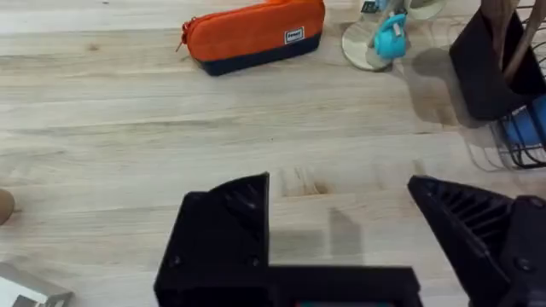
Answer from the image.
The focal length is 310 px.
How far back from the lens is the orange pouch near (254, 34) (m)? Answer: 0.494 m.
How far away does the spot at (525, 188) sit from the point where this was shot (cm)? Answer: 50.8 cm.
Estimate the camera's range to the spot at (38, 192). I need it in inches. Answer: 18.6 in.
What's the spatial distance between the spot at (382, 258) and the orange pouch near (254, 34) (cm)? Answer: 39.8 cm.
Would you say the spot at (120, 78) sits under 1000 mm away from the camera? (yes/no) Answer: Yes.
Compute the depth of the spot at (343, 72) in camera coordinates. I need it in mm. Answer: 559 mm.
